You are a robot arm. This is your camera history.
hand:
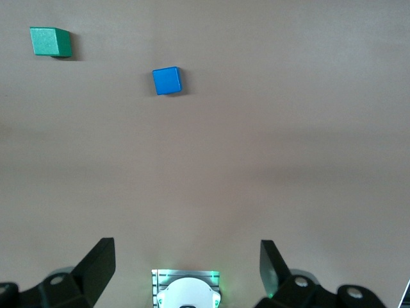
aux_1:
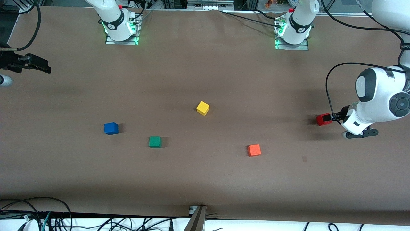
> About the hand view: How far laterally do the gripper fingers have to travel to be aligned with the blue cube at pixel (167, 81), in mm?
left by 65mm
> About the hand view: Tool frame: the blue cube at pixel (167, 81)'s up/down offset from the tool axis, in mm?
up by 168mm
